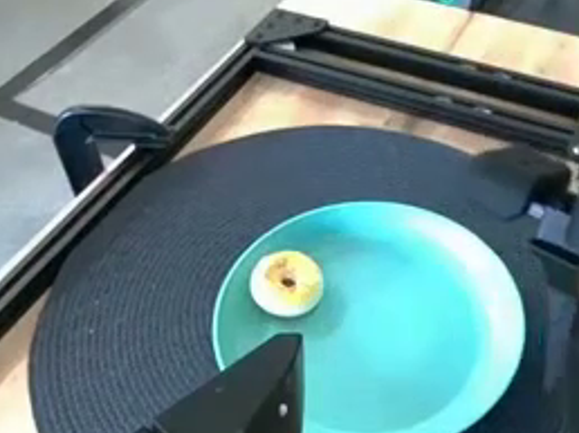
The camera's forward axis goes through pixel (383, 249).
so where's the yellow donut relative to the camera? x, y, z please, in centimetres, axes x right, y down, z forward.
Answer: (-6.7, 2.5, 50.7)
